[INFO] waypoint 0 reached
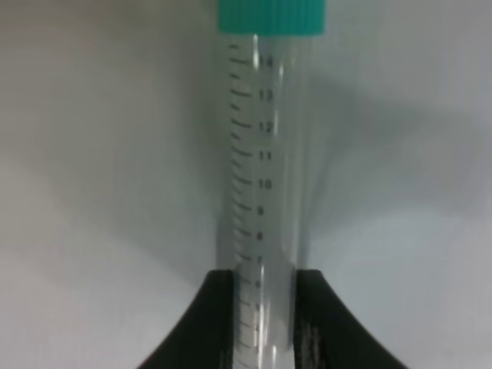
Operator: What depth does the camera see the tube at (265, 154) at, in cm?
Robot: 11.3 cm
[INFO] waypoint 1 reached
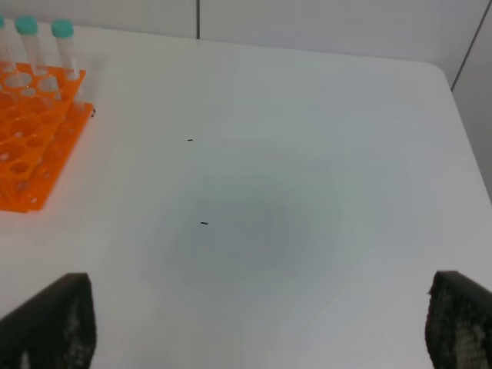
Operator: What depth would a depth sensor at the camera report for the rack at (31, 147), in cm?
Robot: 46.2 cm
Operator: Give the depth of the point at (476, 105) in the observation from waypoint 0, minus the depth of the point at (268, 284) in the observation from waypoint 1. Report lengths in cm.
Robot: -31.4 cm
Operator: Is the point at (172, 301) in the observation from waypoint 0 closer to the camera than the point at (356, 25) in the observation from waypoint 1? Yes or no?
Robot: Yes
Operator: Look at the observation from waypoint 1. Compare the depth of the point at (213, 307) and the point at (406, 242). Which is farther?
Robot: The point at (406, 242)
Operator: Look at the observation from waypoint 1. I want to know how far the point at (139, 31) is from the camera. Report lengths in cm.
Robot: 69.9 cm
